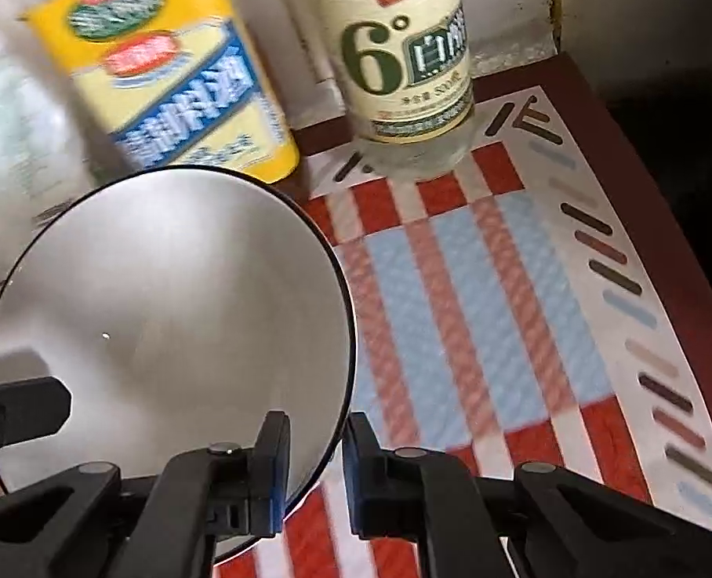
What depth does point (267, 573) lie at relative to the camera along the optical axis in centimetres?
21.9

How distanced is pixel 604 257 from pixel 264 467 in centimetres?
21.0

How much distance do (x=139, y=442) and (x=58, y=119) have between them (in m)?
0.179

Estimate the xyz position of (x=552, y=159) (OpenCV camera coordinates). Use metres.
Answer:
(0.103, -0.067, 0.287)

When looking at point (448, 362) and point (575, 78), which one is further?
point (575, 78)

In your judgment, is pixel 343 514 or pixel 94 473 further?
pixel 343 514

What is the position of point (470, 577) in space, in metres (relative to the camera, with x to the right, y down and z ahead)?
(0.014, 0.033, 0.061)

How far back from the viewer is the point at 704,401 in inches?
8.47

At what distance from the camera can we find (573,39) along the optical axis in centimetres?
31.5

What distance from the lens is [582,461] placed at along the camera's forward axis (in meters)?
0.217

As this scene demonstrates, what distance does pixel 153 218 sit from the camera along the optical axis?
165 mm

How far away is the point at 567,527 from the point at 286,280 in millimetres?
103

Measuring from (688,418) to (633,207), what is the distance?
10.6 centimetres

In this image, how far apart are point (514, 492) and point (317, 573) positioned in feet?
0.508

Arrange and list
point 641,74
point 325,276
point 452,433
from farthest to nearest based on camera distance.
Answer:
point 641,74 > point 452,433 > point 325,276

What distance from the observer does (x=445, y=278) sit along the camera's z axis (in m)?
0.268

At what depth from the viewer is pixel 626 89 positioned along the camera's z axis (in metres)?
0.350

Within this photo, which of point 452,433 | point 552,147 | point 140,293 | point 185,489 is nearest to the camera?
point 185,489

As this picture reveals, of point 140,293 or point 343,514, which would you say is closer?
point 140,293

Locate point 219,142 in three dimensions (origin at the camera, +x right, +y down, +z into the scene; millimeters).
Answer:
(-58, -64, 243)

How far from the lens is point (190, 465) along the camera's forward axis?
0.090 metres

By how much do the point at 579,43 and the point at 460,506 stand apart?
323 millimetres

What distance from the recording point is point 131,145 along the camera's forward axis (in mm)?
235
